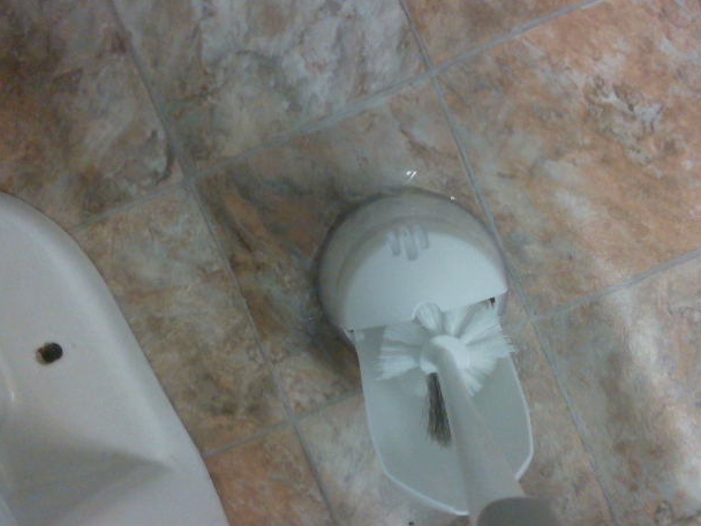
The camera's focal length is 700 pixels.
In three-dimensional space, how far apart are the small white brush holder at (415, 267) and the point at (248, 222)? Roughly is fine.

About 21 cm.

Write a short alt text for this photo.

White toilet brush and holder on a tiled floor

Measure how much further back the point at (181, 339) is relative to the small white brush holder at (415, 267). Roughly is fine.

The point at (181, 339) sits 19 cm further back.

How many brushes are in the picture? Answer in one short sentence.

There is one brush.

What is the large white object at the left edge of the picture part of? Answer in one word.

Toilet

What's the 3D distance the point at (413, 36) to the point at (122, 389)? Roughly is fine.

Roughly 33 cm.

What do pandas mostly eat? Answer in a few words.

Mostly bamboo

